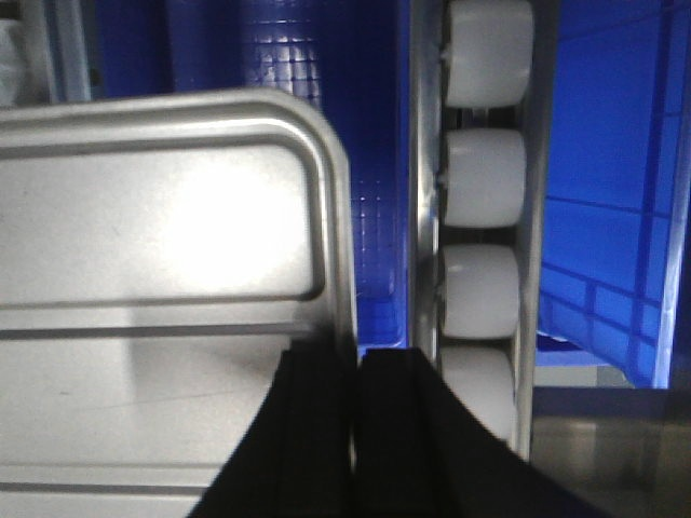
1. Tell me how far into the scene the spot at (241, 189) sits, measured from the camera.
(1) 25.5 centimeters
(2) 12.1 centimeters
(2) 12.1 centimeters
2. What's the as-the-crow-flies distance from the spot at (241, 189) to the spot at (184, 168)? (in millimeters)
14 millimeters
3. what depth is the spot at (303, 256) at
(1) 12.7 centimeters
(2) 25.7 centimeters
(1) 12.7 centimeters
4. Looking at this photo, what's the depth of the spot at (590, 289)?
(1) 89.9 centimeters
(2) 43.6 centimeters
(2) 43.6 centimeters
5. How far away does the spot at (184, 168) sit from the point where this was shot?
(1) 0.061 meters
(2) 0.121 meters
(2) 0.121 meters
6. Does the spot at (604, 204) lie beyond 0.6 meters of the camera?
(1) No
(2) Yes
(1) No
